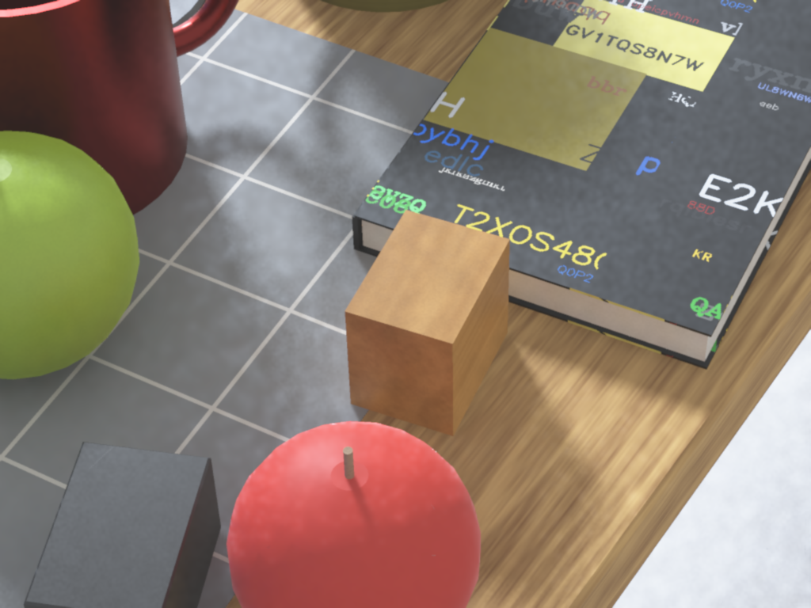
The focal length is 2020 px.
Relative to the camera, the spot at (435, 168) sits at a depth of 659 millimetres.
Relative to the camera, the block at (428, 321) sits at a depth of 578 millimetres.
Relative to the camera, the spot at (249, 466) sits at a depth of 597 millimetres.
